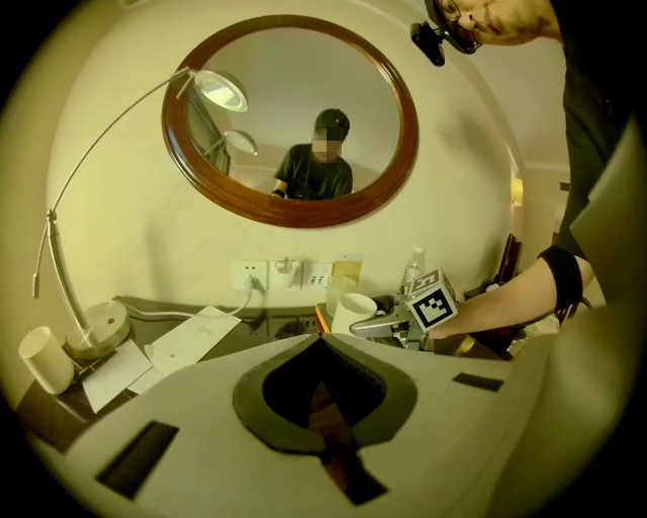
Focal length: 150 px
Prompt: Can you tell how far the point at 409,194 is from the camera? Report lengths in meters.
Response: 0.487

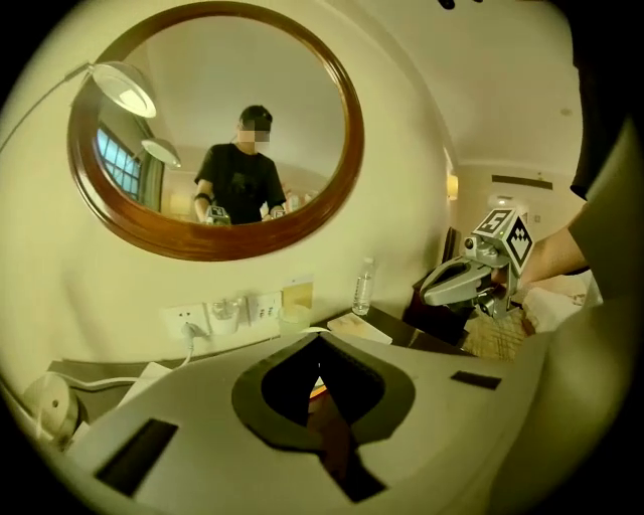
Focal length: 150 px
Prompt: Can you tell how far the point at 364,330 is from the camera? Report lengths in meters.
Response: 0.436

